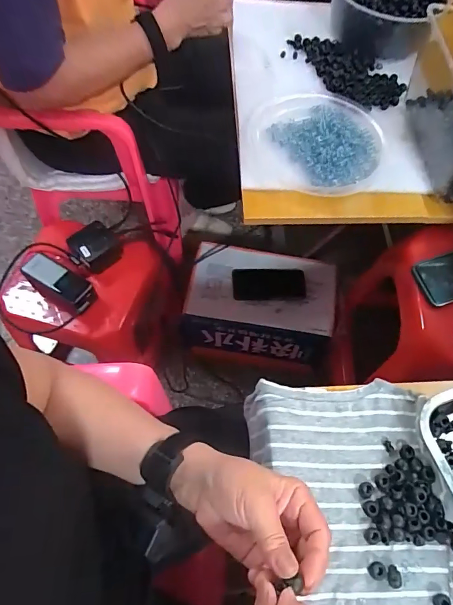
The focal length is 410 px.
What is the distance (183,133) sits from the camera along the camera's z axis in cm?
81.6

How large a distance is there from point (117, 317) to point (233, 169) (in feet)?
1.294

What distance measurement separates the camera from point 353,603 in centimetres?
34.7

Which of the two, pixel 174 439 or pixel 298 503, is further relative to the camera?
pixel 174 439

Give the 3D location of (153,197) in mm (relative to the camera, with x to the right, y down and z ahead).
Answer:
(-143, -210, 885)

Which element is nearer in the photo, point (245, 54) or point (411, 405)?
point (411, 405)

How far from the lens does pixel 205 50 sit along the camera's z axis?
2.625 ft

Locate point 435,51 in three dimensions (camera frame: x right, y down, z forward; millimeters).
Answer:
(427, -500, 827)

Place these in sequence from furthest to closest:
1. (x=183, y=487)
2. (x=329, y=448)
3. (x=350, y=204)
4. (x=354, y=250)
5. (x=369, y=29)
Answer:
(x=354, y=250) → (x=369, y=29) → (x=350, y=204) → (x=329, y=448) → (x=183, y=487)

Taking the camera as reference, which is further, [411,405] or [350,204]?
[350,204]

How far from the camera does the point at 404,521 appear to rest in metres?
0.371

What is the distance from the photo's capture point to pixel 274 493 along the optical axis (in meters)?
0.311

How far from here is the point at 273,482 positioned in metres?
0.320

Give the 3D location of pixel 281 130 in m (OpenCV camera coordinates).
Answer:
(0.096, -0.281, 0.699)

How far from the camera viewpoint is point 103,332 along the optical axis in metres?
0.796

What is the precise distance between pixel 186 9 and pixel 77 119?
23.7cm

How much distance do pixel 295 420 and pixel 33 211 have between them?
1.045 m

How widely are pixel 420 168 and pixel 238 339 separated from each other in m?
0.502

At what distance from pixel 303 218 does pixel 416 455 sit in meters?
0.385

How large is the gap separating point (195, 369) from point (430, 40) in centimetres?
85.6

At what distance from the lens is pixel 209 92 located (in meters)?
0.880

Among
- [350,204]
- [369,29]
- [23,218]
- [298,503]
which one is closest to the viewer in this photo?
[298,503]

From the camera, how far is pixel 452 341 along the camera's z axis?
1.874 feet
